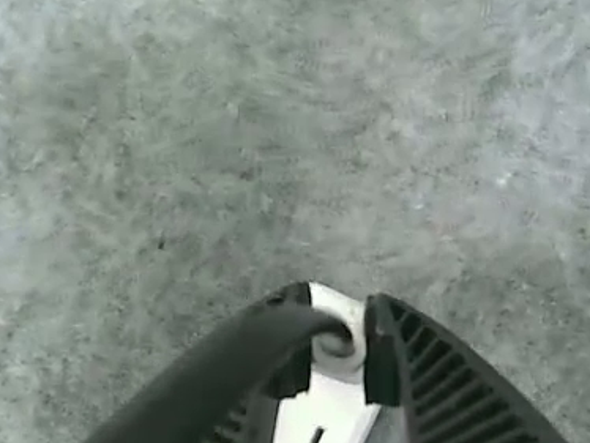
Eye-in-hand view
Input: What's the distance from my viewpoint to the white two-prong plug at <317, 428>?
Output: Roughly 16.8 cm
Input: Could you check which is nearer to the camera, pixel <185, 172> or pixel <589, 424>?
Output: Pixel <589, 424>
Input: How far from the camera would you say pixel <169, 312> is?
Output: Roughly 19.6 cm
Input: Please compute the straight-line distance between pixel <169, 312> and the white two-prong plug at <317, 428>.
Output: Roughly 5.3 cm
